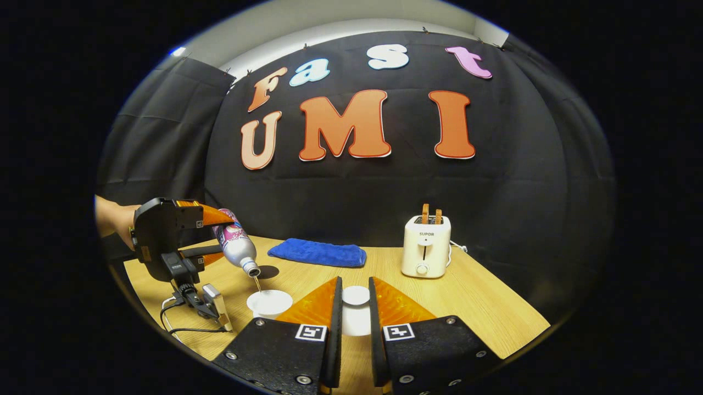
I'd like the distance from the camera to the surface at <353, 185>. Round it.
Answer:
24 inches
How far off is the surface at <496, 223> from whoever took this picture? Round it.
Answer:
18 inches
From where this photo was taken, how far away is the surface at <390, 260>? Round it.
Answer:
21 inches
Of the surface at <420, 208> and the surface at <414, 267>, which sits deeper in the scene?
Answer:
the surface at <420, 208>
If you stretched a string from the surface at <353, 185> straight to the surface at <414, 267>, how long would it be? Round it.
Answer:
14 inches
Find the distance between the surface at <262, 252> and the camera. Round it.
Answer:
23 inches
Please report the distance between the lens and the surface at <422, 173>. Round it.
Answer:
21 inches
